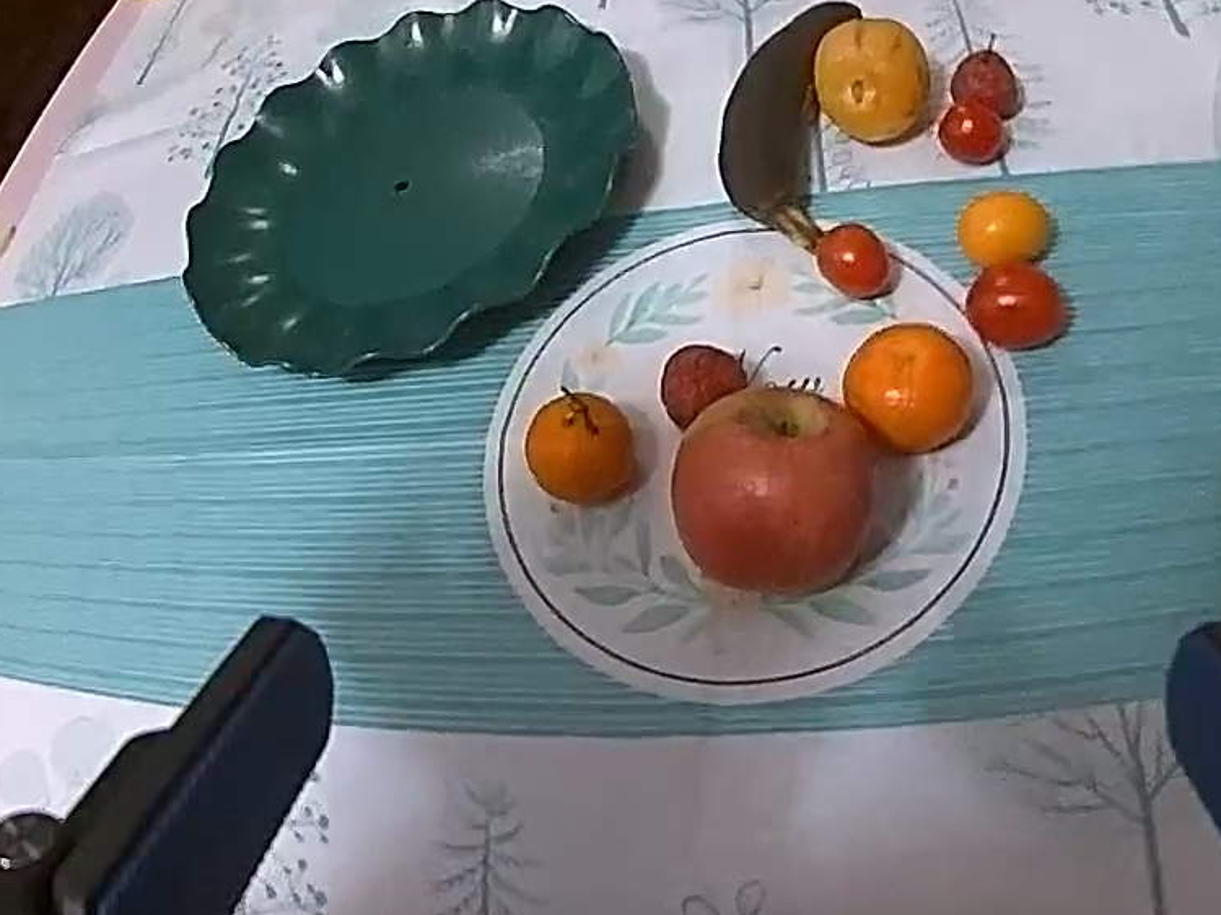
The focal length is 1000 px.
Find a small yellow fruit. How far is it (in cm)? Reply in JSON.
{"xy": [876, 78], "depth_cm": 41.4}
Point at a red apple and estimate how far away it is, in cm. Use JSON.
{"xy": [767, 468], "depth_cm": 30.1}
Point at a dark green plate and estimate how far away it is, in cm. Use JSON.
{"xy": [406, 189], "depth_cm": 47.0}
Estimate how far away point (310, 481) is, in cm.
38.8
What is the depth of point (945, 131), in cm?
42.2
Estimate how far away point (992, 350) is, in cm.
37.4
